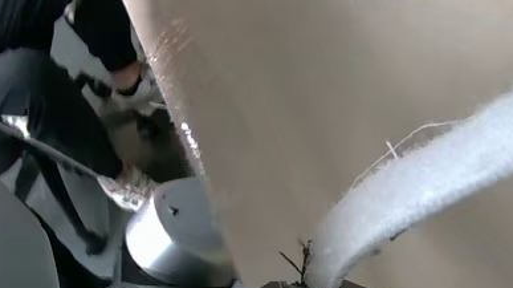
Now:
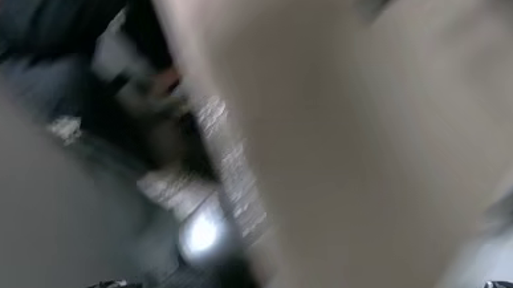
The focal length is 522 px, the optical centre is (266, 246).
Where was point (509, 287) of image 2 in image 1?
on the gripper
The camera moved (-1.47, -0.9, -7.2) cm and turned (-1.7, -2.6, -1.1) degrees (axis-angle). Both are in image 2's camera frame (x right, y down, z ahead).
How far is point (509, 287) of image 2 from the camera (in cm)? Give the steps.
Match in image 1: it moves with the camera, so can't triangulate
Depth by eye ~ 9.7 cm
